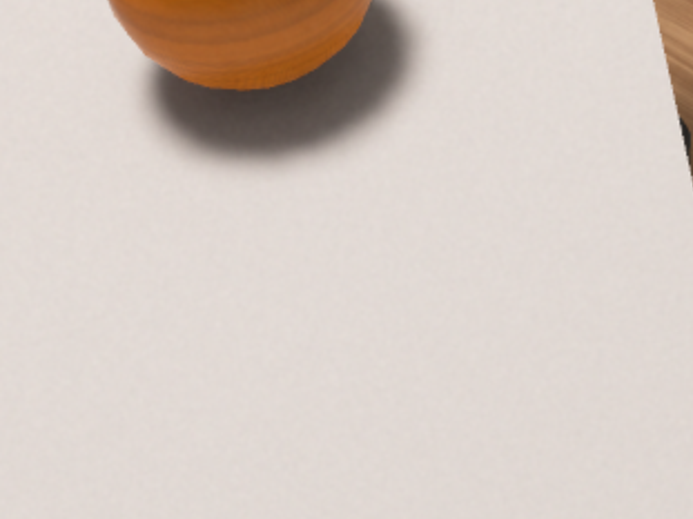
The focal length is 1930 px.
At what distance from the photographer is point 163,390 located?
1.380 feet

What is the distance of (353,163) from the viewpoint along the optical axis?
454 mm

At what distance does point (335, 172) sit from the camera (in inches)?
17.86

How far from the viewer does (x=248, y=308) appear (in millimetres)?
431

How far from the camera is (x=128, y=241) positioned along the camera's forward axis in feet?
1.484

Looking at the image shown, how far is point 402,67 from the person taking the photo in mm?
473
